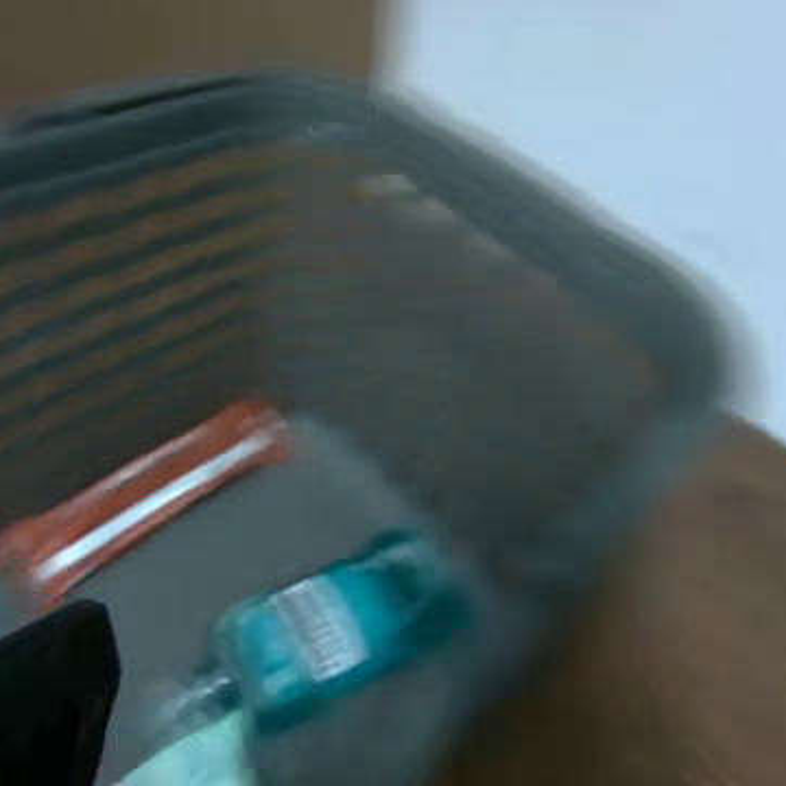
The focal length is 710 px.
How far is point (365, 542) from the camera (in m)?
0.471
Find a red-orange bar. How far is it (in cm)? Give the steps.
Pixel: (138, 501)
Edges: (12, 579), (272, 410)
Apparent size = sqrt((272 - 12)^2 + (579 - 410)^2) = 310 px
True size: about 18.9 cm
Depth = focal length * true size / apparent size = 710 * 18.9 / 310 = 43.3 cm
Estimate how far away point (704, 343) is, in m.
0.289
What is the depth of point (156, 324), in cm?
40.4
